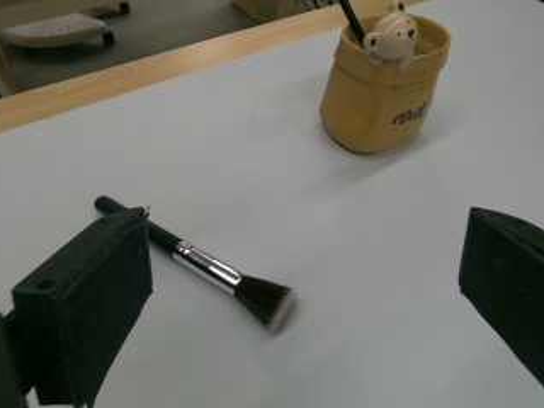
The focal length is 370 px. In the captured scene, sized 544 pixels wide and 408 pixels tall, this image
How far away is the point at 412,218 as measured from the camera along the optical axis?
247mm

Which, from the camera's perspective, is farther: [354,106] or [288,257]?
[354,106]

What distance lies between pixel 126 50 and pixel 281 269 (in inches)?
68.31

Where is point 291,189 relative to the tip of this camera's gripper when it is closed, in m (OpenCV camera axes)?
(0.006, -0.018, 0.150)

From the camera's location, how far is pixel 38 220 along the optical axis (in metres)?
0.246

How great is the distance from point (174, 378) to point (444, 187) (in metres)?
0.215

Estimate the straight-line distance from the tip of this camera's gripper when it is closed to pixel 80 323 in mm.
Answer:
66

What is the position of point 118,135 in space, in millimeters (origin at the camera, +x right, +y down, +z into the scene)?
(-128, -57, 305)

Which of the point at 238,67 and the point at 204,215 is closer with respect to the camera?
the point at 204,215

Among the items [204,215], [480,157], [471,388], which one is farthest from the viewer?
[480,157]

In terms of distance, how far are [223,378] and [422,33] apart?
0.882 ft

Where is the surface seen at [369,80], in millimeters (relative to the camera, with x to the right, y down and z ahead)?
(64, -82, 244)

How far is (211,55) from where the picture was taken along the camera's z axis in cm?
43.3

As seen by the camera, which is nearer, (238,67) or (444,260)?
(444,260)

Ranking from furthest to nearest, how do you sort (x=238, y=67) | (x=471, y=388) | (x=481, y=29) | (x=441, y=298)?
(x=481, y=29) → (x=238, y=67) → (x=441, y=298) → (x=471, y=388)

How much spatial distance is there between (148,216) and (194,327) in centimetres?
8.7

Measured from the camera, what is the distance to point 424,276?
0.218 meters

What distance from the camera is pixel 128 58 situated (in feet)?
5.234

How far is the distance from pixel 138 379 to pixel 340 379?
99 mm

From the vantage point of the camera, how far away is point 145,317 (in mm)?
201

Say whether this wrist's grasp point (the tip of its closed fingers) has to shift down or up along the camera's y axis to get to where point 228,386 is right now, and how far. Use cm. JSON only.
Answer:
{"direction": "down", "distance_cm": 8.1}

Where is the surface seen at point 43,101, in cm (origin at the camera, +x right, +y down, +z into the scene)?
(-23.3, -10.5, 37.1)

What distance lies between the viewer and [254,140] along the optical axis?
0.300 m

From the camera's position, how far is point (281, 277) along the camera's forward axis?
0.714ft

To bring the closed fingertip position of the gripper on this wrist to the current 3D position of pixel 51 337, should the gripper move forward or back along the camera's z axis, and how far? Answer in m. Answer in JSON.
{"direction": "back", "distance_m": 0.054}

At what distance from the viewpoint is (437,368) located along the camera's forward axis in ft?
0.604
